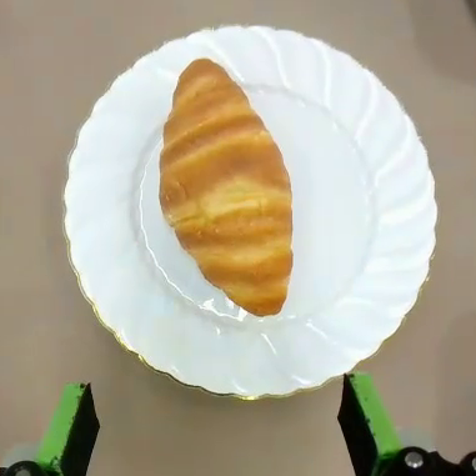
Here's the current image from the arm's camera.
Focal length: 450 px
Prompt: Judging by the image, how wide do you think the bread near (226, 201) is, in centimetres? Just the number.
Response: 6.8

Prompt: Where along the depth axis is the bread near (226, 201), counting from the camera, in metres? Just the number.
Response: 0.221

